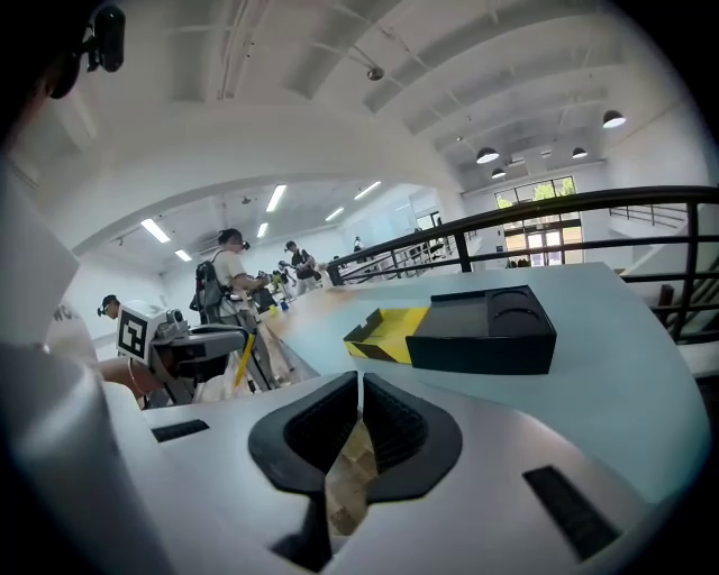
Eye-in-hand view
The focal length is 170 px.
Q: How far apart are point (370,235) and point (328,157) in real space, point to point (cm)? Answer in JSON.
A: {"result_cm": 360.1}
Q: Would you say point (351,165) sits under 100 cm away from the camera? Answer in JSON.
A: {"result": false}
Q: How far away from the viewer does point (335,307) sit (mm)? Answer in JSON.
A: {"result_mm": 1012}
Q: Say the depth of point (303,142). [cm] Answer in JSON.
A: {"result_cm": 175.8}
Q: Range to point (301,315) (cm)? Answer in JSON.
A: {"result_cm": 109.4}
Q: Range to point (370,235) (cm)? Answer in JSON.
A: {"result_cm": 552.7}
